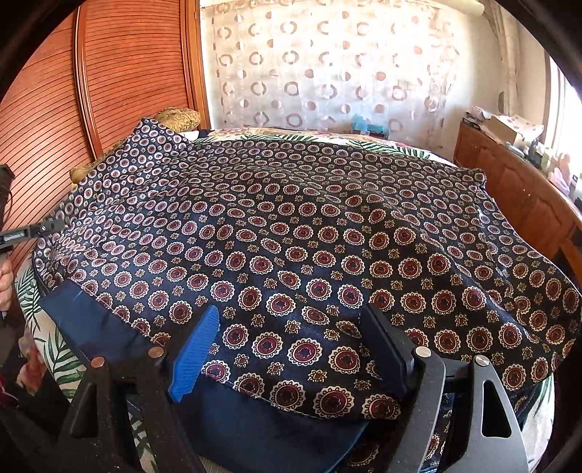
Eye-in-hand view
Give the 3D distance separating pixel [374, 122] and pixel [313, 76]. (Unit: feet) A rough figure will do.
2 ft
Give the 3D distance separating pixel [299, 92] and pixel [461, 133].
A. 5 ft
B. 9 ft
A
Give the 3D distance separating pixel [157, 147] and pixel [246, 120].
A. 3 ft
B. 6 ft
B
Need the farther of pixel [461, 133] and pixel [246, 120] from the camera.
A. pixel [246, 120]
B. pixel [461, 133]
A
What distance separates pixel [313, 76] from the camera?
A. 5 ft
B. 10 ft
C. 21 ft
D. 2 ft
A
Tell me how far into the scene pixel [157, 147] sits, measured from the camera. (Unit: feet) A rough figure will do.
1 ft
What's the camera depth reading for pixel [299, 92]?
A. 9 ft
B. 3 ft
C. 2 ft
D. 5 ft
D
what depth is pixel [313, 118] at
A. 2 ft
B. 4 ft
C. 1 ft
D. 6 ft
D
